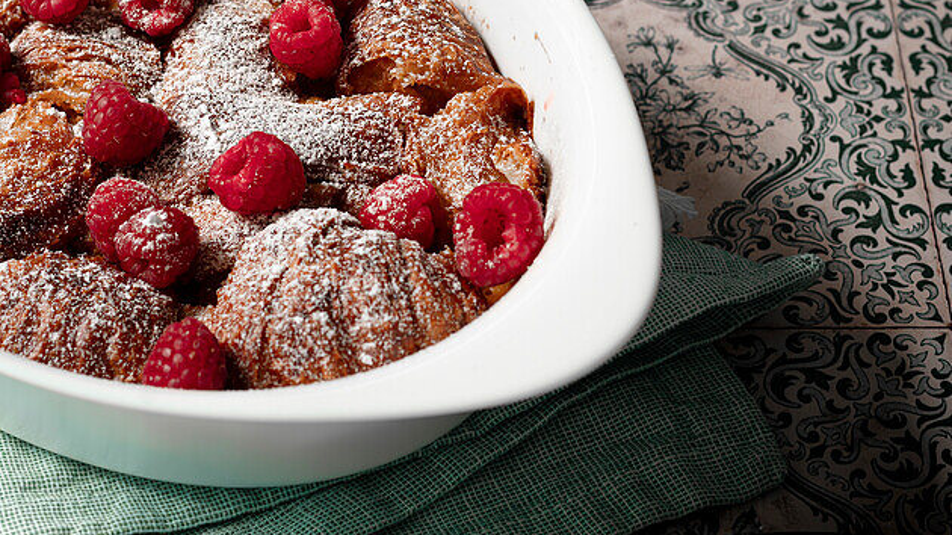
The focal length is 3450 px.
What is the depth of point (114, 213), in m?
0.915
